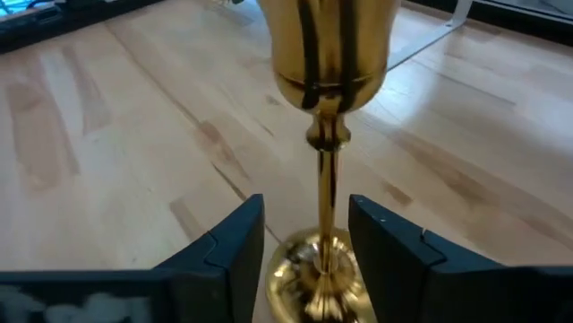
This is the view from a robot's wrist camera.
Q: Quick one: depth of pixel (65, 234)?
A: 20.0cm
Q: farther from camera: pixel (355, 118) than pixel (244, 231)?
A: Yep
Q: Estimate how far from the lens pixel (485, 33) is.
A: 32.9cm
Q: Please determine whether pixel (116, 155) is closer to the camera than pixel (302, 18).
A: Nope
Q: Give the 3D distance separating pixel (244, 231) and pixel (302, 18).
A: 5.2cm
Q: Depth estimate for pixel (115, 254), please.
A: 18.7cm
Q: distance from pixel (65, 234) to pixel (115, 254)?
A: 4.5cm
